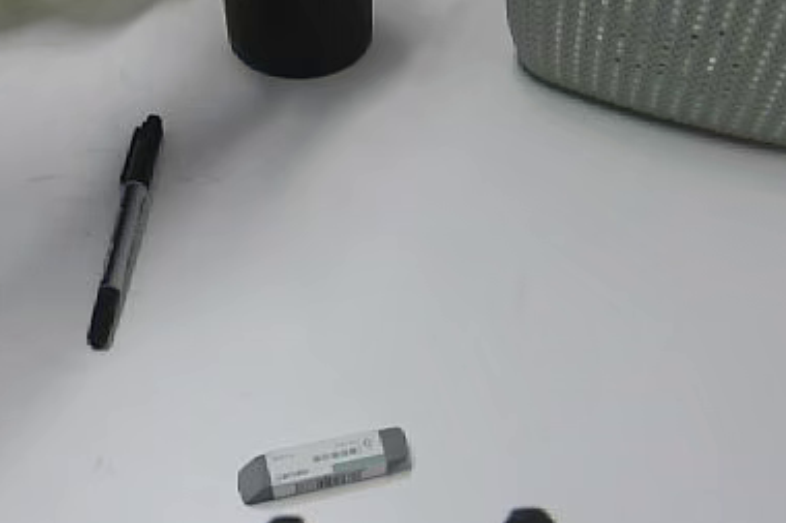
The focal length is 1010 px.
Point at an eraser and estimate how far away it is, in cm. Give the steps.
Location: (360, 457)
Opposite edges: (239, 483), (407, 447)
Apparent span = √((407 − 239)² + (483 − 447)²) = 172 px
Real span ≈ 6.3 cm
Depth = focal length × real span / apparent span = 1010 × 6.3 / 172 = 37.0 cm
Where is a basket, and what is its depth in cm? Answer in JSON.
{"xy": [737, 29], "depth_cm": 44.6}
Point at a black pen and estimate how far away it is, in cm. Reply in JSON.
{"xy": [139, 168], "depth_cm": 46.2}
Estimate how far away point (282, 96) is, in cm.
50.5
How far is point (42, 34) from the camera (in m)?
0.524
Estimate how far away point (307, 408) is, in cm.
39.8
